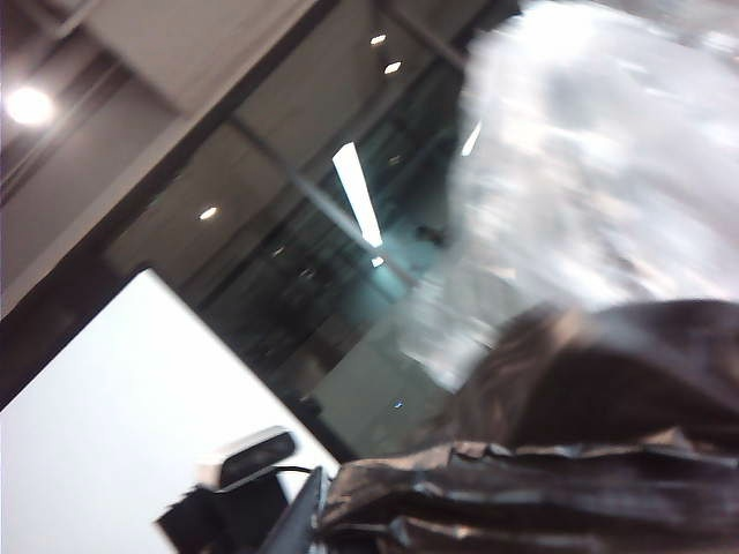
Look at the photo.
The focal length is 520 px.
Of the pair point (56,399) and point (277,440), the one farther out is point (56,399).
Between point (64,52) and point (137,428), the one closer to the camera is point (137,428).
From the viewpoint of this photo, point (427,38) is three hundred thirty-three centimetres away.
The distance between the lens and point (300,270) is three hundred twenty-three centimetres.
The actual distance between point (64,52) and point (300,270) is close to one hundred sixty-one centimetres.
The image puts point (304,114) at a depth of three hundred twenty-nine centimetres.
